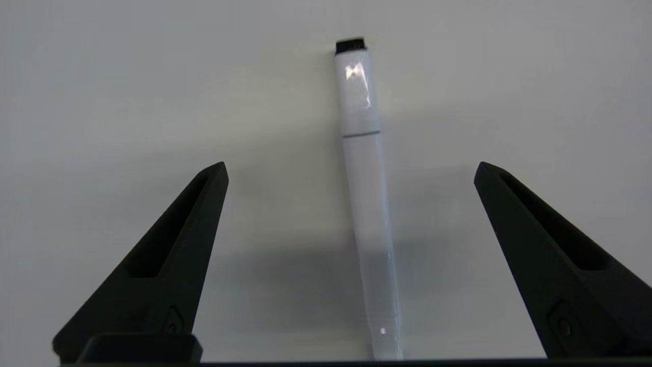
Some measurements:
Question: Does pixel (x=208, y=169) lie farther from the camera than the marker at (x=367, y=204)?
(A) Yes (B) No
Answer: B

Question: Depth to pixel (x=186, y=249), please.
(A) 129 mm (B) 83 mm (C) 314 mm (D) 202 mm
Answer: B

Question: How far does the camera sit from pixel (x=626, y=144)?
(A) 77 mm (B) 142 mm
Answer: B

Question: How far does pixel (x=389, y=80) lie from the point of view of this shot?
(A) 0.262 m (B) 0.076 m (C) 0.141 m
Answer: C

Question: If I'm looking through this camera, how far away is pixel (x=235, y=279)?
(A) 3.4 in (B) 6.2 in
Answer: B

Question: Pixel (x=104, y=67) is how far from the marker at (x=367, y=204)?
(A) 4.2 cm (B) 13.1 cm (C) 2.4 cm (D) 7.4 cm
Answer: B

